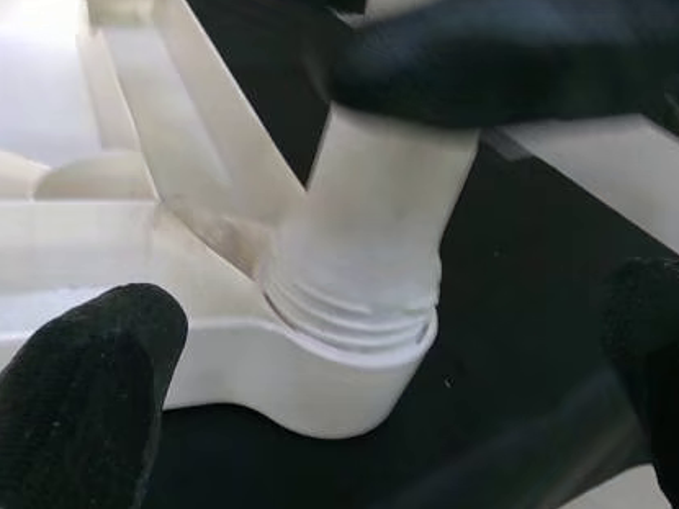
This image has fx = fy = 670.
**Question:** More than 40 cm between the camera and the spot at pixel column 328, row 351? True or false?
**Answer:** false

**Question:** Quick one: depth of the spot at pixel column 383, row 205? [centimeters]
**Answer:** 19 cm.

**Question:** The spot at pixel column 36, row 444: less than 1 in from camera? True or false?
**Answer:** false

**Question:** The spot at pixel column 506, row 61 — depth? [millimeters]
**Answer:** About 99 mm from the camera.

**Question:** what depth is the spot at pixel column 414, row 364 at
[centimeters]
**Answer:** 22 cm from the camera.

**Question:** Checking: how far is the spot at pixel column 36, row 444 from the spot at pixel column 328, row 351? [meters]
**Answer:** Close to 0.15 m.

